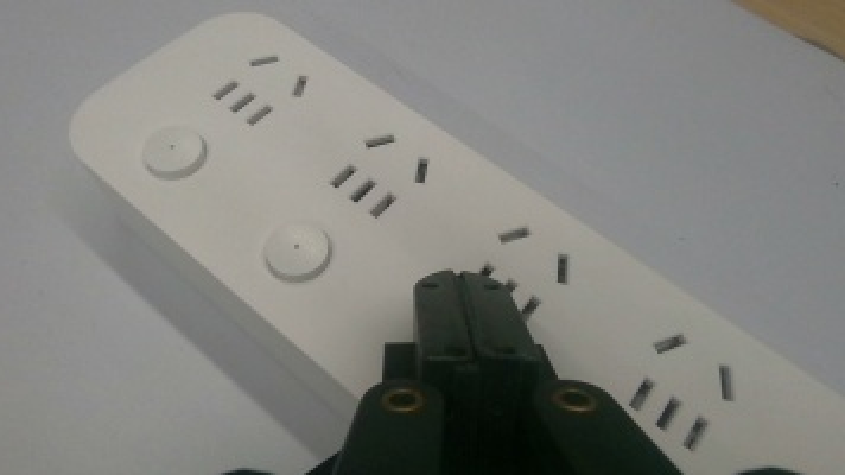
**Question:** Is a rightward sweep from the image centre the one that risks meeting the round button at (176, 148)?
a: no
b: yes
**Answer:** a

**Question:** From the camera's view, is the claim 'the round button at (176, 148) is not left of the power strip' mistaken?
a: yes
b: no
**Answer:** a

